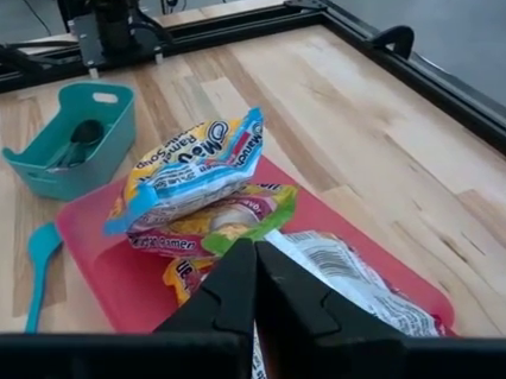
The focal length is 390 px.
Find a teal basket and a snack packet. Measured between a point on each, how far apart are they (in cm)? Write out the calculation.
Teal basket: at (101, 101), depth ≈ 49.1 cm
Snack packet: at (190, 171), depth ≈ 27.8 cm
Difference in the image plane ≈ 16.3 cm
Depth difference = 49.1 − 27.8 = 21.3 cm
Straight-line distance = √(difference in the image plane² + depth difference²) = √(16.3² + 21.3²) = 26.8 cm
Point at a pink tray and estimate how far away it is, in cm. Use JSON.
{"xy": [121, 271], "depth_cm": 35.1}
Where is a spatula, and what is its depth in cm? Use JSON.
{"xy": [45, 241], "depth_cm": 37.3}
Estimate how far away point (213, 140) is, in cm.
31.6
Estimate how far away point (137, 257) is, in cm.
36.2
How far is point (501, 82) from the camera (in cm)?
206.0
